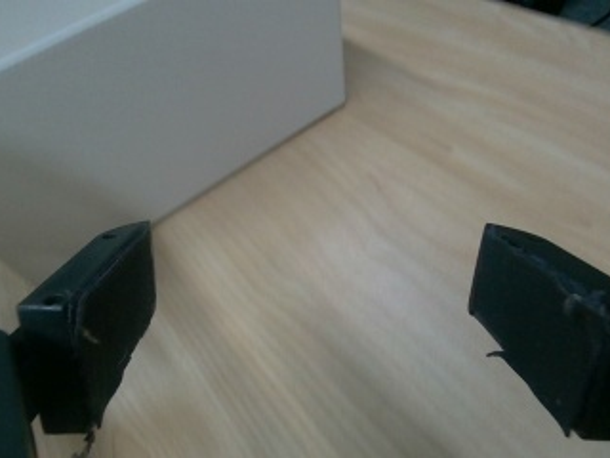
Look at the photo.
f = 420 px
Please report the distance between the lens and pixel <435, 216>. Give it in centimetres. 27.8 cm
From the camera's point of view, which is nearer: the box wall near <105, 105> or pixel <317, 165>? the box wall near <105, 105>
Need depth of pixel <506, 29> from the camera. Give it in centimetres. 39.5 cm
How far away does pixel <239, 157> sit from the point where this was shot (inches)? 12.4 in
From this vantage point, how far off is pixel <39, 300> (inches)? 2.4 in
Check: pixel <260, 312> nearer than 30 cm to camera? yes
